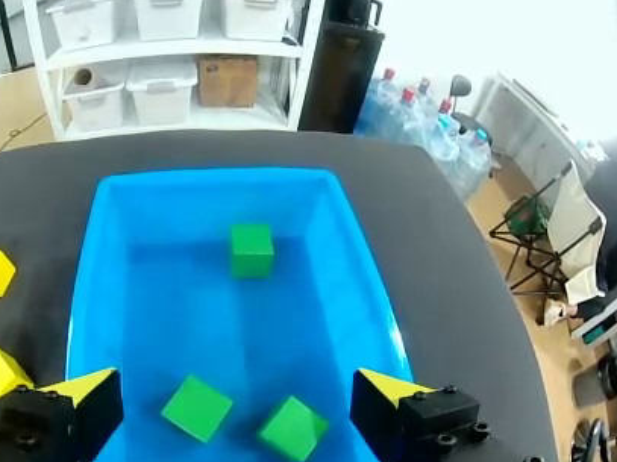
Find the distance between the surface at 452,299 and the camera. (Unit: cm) 28.6 centimetres
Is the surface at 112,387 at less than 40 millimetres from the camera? No
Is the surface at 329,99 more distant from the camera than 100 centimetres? Yes
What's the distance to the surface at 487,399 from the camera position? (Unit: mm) 226 millimetres
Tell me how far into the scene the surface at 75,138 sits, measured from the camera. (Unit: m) 1.128 metres
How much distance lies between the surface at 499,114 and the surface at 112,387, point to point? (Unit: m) 2.608 metres
